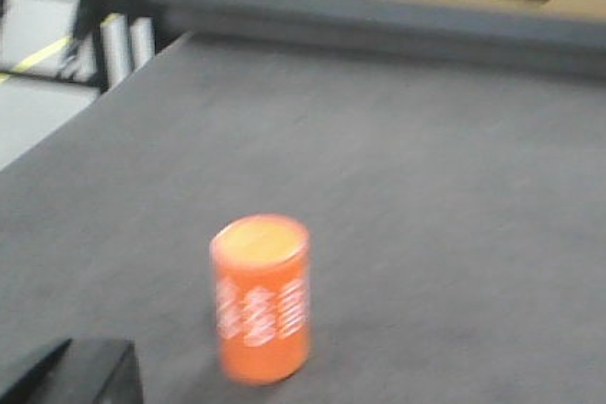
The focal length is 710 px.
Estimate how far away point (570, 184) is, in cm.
61.7
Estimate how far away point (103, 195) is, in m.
0.56
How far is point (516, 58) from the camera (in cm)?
84.6
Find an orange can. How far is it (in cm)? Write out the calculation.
Location: (260, 300)
Edges: (260, 215), (260, 383)
Size in pixels = 383 - 215 = 168 px
Actual size ~ 9.0 cm
Distance from the camera = focal length * actual size / size in pixels = 710 * 9.0 / 168 = 38.0 cm
